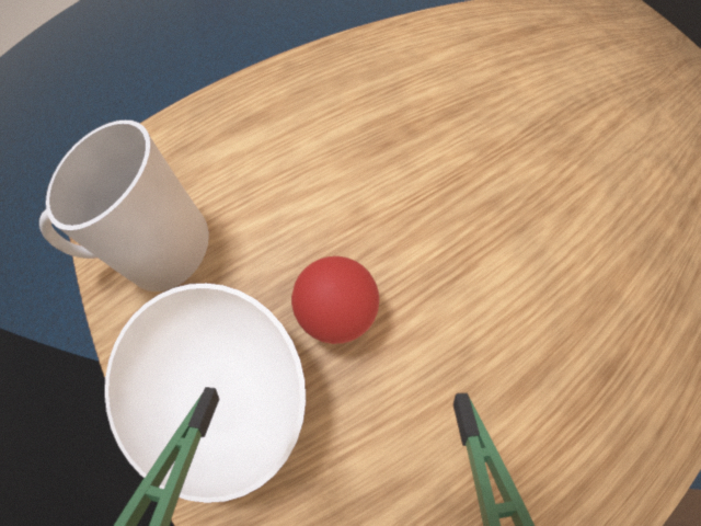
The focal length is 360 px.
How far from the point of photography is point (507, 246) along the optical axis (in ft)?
0.91

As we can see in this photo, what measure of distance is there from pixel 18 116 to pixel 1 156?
0.37 metres

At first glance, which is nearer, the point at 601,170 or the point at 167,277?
the point at 167,277

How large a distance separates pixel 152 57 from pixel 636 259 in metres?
2.29

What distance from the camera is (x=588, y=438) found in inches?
8.36

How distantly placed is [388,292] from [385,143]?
0.14 metres

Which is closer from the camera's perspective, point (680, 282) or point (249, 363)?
point (249, 363)

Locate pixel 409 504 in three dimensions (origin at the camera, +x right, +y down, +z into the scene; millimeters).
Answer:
(40, 163, 202)

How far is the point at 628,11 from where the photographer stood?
20.54 inches

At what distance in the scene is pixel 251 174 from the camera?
306 mm

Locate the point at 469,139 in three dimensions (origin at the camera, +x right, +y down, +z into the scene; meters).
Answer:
(0.115, -0.120, 0.321)

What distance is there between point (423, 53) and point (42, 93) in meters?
2.69

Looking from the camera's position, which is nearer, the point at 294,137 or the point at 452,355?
the point at 452,355

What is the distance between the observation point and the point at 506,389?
23.2 cm

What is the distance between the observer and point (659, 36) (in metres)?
0.49

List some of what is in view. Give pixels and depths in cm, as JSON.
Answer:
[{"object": "mug", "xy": [139, 223], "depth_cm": 19.0}, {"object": "ball", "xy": [335, 299], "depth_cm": 20.2}, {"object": "bowl", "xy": [195, 357], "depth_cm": 23.8}]

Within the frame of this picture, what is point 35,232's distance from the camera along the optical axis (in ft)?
3.86

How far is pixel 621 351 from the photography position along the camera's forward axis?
0.781ft
